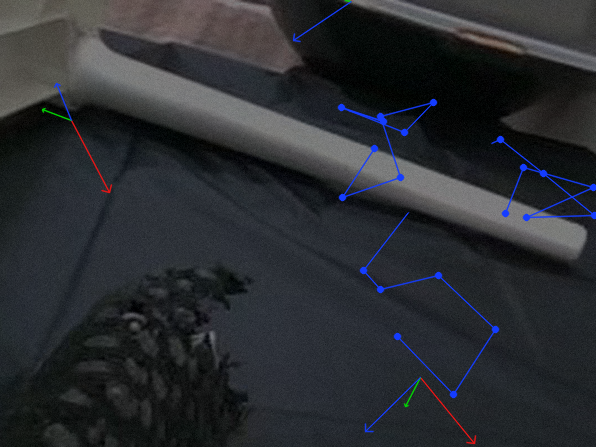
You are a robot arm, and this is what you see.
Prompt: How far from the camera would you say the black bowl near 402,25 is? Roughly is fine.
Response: The depth is 82 cm.

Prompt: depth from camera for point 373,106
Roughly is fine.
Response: 85 cm or so.

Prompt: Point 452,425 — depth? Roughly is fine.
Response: The camera is 39 cm from point 452,425.

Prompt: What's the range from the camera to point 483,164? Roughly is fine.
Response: Somewhere near 77 cm.

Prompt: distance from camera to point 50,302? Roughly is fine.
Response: Point 50,302 sits about 41 cm away.

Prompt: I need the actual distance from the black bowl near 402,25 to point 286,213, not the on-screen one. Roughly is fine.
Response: About 33 cm apart.

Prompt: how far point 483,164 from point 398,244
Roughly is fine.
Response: Just about 24 cm.

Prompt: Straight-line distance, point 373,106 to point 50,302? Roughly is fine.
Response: It's about 49 cm.

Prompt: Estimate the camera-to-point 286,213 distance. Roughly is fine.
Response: Estimated at 56 cm.

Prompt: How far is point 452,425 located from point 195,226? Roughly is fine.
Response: That's roughly 20 cm.

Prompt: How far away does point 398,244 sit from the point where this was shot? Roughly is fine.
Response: The depth is 56 cm.

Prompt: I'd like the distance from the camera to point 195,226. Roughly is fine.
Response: Somewhere near 51 cm.

